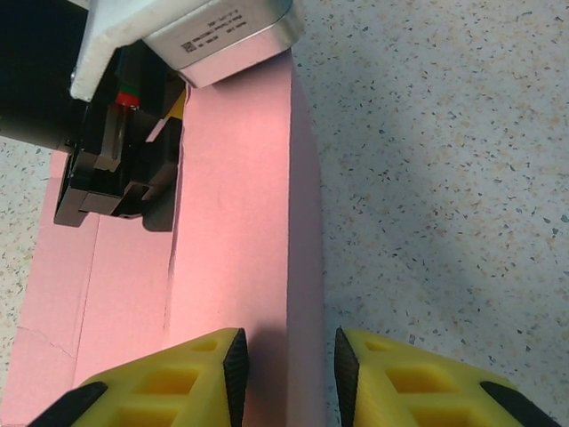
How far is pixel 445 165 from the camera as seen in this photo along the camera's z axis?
0.203 metres

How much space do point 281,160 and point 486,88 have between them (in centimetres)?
17.8

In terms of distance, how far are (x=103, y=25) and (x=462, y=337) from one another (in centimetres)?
19.9

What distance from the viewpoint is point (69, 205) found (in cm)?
13.1

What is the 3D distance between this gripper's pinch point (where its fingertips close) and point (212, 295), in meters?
0.027

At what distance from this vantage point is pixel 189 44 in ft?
0.322

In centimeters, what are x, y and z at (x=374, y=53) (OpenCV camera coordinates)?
(5.9, -10.9, 23.1)

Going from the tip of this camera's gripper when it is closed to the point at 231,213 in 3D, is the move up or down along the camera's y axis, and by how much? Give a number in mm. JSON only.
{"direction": "up", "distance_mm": 36}

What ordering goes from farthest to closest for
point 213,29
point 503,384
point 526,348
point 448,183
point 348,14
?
point 348,14 → point 448,183 → point 526,348 → point 213,29 → point 503,384

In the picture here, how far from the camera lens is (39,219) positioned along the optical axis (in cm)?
23.0

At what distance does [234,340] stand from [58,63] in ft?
0.358

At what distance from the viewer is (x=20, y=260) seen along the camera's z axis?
0.733 ft

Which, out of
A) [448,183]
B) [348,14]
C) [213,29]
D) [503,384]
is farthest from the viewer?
[348,14]

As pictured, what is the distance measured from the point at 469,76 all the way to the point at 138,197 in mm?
208

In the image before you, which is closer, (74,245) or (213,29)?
(213,29)

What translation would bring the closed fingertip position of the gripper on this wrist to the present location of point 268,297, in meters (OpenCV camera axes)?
(-0.006, -0.013, 0.002)

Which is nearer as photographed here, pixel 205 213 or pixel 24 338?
pixel 205 213

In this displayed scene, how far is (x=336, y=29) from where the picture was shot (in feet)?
0.790

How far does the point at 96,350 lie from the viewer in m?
0.198

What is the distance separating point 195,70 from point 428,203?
14.8 centimetres

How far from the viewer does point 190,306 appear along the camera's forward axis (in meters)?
0.102

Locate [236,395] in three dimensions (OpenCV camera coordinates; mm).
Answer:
(-11, 41, 79)

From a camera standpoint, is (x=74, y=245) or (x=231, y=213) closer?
(x=231, y=213)

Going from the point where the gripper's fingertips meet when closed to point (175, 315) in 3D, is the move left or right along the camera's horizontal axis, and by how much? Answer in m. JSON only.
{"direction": "left", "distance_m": 0.034}

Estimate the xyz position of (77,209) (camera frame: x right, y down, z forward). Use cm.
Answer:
(-8.1, -0.3, 13.4)

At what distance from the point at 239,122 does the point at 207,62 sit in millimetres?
20

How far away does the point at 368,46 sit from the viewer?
0.234 metres
